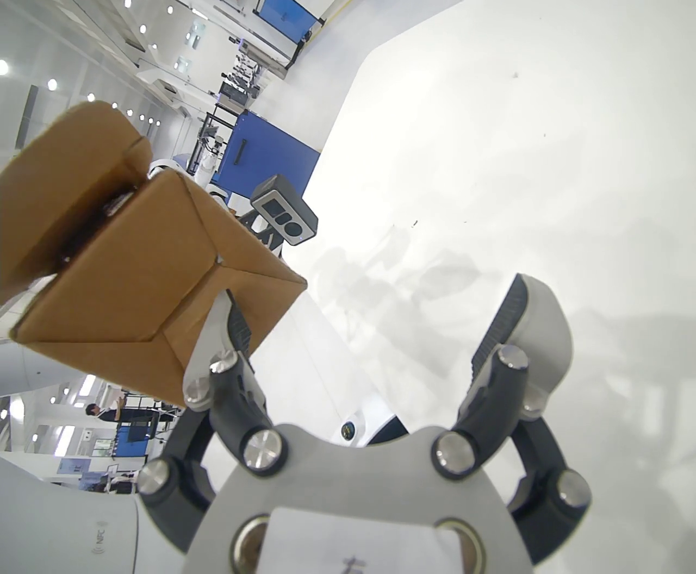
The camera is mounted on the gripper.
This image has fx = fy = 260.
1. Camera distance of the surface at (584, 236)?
0.205 m
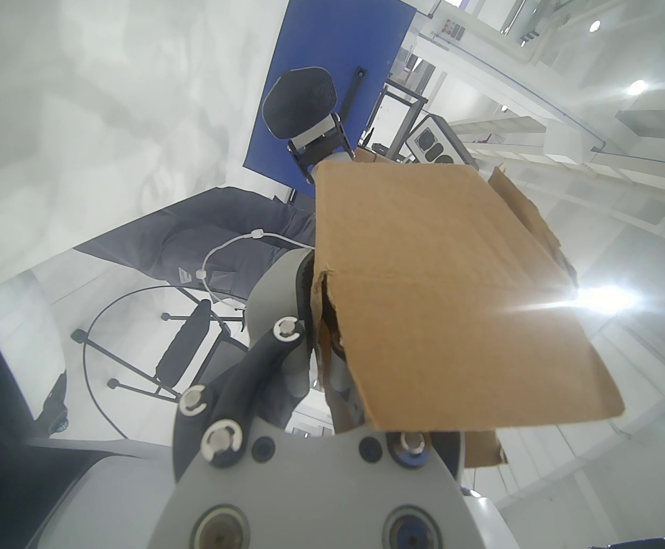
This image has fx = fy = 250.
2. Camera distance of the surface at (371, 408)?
0.061 m
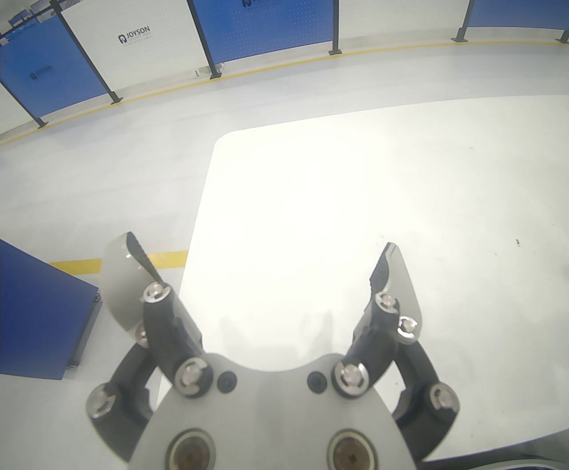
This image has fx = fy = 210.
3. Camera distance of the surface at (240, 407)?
0.054 m
